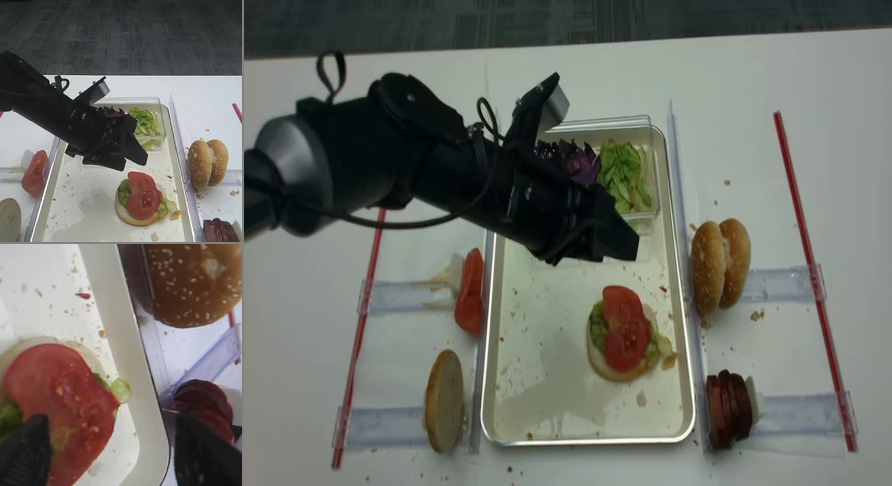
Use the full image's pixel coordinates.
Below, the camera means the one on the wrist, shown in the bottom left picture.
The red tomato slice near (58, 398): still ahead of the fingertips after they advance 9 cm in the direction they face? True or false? false
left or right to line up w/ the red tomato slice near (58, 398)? Left, as far as I can tell.
